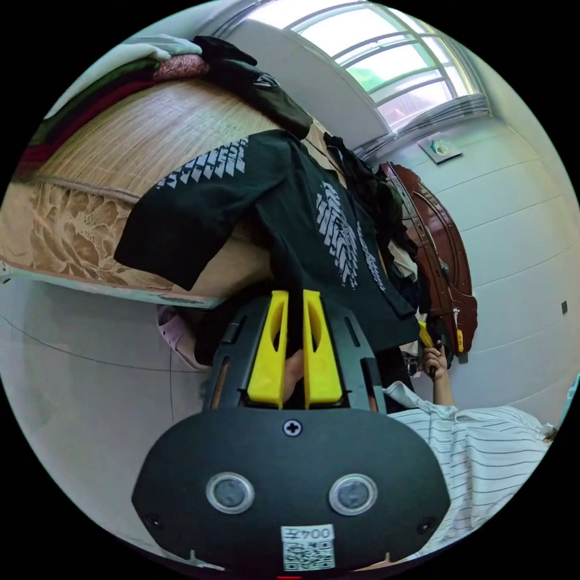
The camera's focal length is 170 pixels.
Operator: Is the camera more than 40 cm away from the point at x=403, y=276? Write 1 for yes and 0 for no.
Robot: 1
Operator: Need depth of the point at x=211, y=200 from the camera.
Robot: Approximately 20.9 cm
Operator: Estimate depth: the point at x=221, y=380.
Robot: Approximately 6.6 cm
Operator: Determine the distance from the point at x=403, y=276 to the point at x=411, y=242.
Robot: Approximately 36.7 cm
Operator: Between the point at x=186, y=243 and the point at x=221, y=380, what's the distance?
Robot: Approximately 20.0 cm
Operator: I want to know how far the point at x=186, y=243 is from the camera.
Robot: Approximately 19.5 cm
